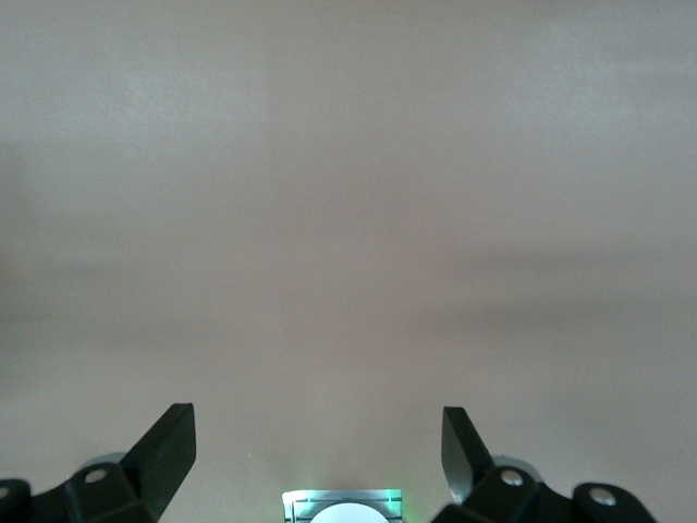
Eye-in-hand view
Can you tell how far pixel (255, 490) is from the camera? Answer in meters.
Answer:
0.69
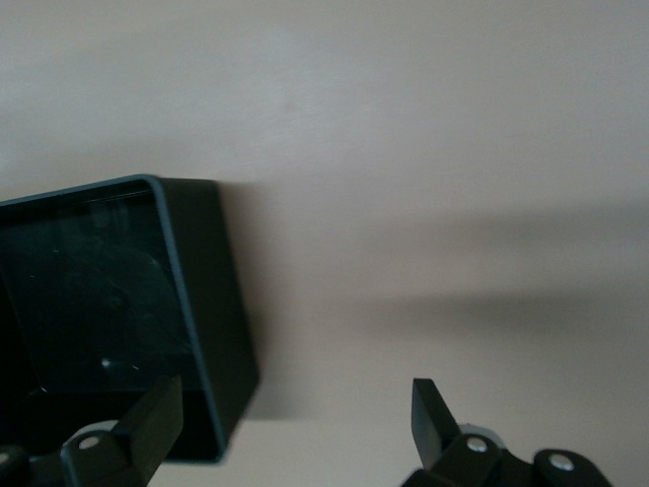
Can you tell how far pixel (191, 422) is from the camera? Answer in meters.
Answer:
0.37
